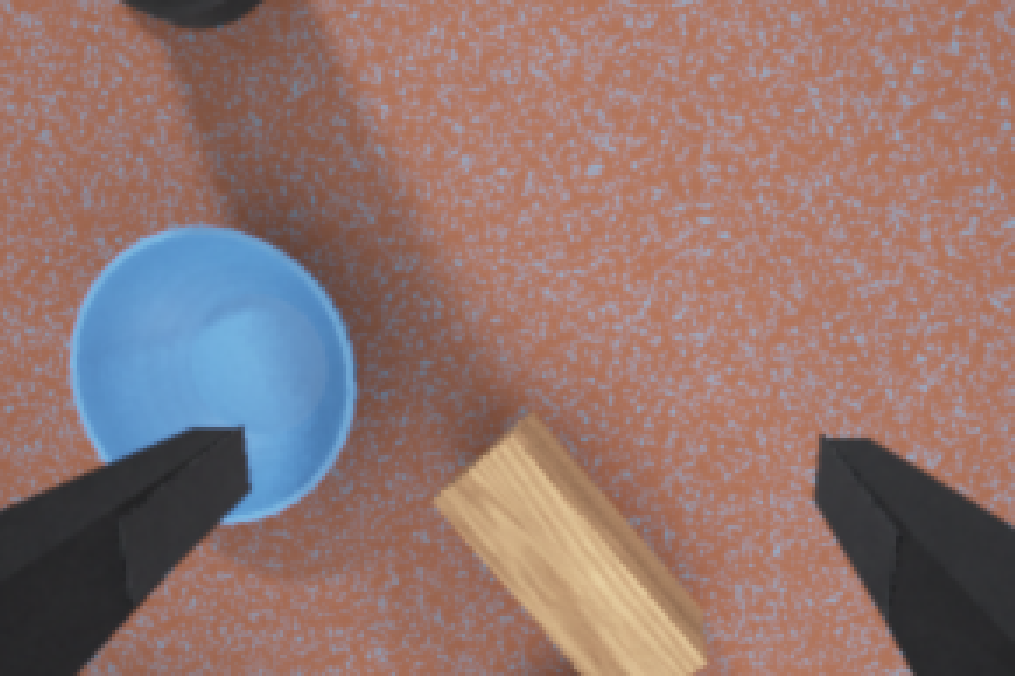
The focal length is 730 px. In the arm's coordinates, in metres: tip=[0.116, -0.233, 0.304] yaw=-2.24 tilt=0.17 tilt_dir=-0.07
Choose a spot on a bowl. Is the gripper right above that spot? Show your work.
Bowl: at (218, 359)
Going straight down, the gripper lands at: (624, 326)
Offset right in the picture ≈ -0.187 m
Offset up in the picture ≈ -0.019 m
Picture right, in the arm's axes = (cos(yaw), sin(yaw)) = (cos(-2.24), sin(-2.24)) = (-0.620, -0.784)
Picture up, in the arm's axes = (-sin(yaw), cos(yaw)) = (0.784, -0.620)
Move = offset right · picture right + offset up · picture up = -0.187 · (-0.620, -0.784) + (-0.019) · (0.784, -0.620) = (0.101, 0.158) m
Target = tip + move = (0.116, -0.233) + (0.101, 0.158) = (0.217, -0.075) m
Length of the move = √(0.101² + 0.158²) = 0.188 m
Lined up (within 0.02 m)? 0.188 ≥ 0.02, so no
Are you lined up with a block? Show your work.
Block: at (579, 569)
Going straight down, the gripper lands at: (624, 326)
Offset right in the picture ≈ -0.013 m
Offset up in the picture ≈ -0.093 m
Picture right, in the arm's axes = (cos(yaw), sin(yaw)) = (cos(-2.24), sin(-2.24)) = (-0.620, -0.784)
Picture up, in the arm's axes = (-sin(yaw), cos(yaw)) = (0.784, -0.620)
Move = offset right · picture right + offset up · picture up = -0.013 · (-0.620, -0.784) + (-0.093) · (0.784, -0.620) = (-0.065, 0.068) m
Target = tip + move = (0.116, -0.233) + (-0.065, 0.068) = (0.051, -0.165) m
Length of the move = √((-0.065)² + 0.068²) = 0.094 m
Lined up (within 0.02 m)? 0.094 ≥ 0.02, so no
